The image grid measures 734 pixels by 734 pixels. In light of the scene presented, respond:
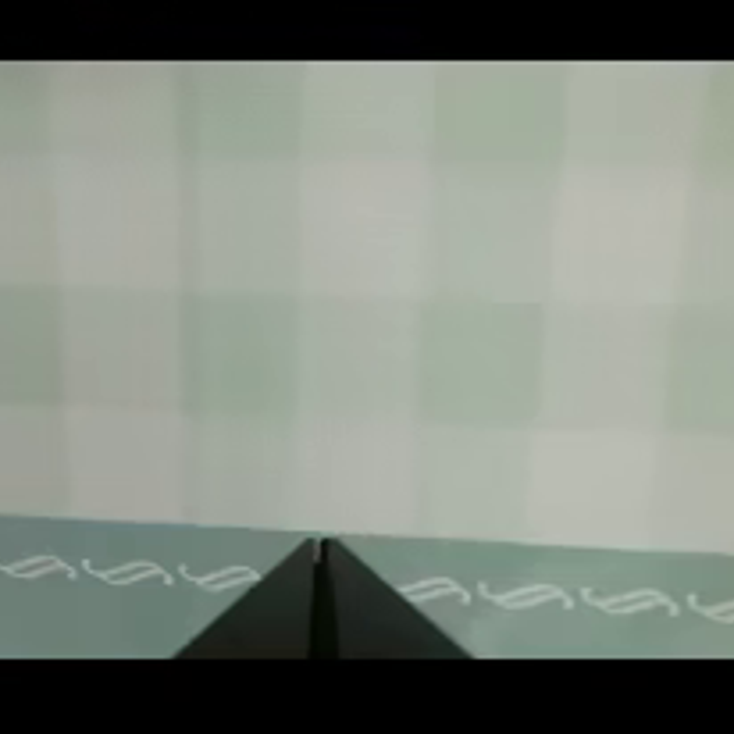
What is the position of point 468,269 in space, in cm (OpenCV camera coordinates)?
(3.3, -3.2, 27.5)

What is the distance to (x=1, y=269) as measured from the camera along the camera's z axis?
0.27m

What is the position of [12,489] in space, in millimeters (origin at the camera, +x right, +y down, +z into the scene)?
(-131, 45, 292)

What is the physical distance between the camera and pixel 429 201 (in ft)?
0.89

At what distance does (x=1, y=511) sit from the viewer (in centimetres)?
29.4

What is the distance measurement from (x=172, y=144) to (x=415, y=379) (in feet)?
0.37

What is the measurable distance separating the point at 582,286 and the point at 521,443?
0.06 metres

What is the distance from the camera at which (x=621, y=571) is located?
0.981 feet

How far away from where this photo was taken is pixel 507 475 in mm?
291

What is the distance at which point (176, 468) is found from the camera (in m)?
0.29

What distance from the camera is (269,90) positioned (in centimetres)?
26.2

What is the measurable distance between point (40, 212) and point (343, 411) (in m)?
0.12

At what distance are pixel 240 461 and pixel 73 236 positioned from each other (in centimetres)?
9.6

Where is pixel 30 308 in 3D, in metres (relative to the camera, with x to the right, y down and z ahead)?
(-0.117, -0.021, 0.277)

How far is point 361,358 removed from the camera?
28.2cm

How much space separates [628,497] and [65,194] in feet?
0.72

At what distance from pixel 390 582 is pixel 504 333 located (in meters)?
0.10

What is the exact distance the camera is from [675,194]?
27.0cm
